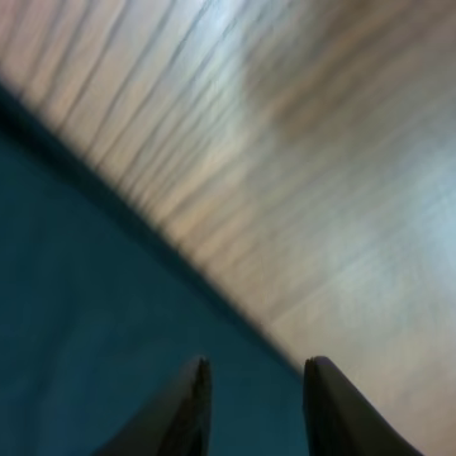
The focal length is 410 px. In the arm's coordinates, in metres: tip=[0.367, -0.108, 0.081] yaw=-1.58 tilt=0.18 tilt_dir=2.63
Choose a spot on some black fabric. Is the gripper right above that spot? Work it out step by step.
Black fabric: pixel (36, 312)
Where the gripper would land: (274, 199)
Offset right in the picture ≈ -0.124 m
Offset up in the picture ≈ -0.077 m
Picture right, in the arm's axes = (cos(yaw), sin(yaw)) = (cos(-1.58), sin(-1.58)) = (-0.009, -1.000)
Picture up, in the arm's axes = (-sin(yaw), cos(yaw)) = (1.000, -0.009)
Move = offset right × picture right + offset up × picture up = -0.124 × (-0.009, -1.000) + (-0.077) × (1.000, -0.009) = (-0.076, 0.125) m
Target = tip + move = (0.367, -0.108) + (-0.076, 0.125) = (0.291, 0.017) m
Distance to move = √((-0.076)² + 0.125²) = 0.146 m
Lined up (within 0.02 m)? 0.146 ≥ 0.02, so no
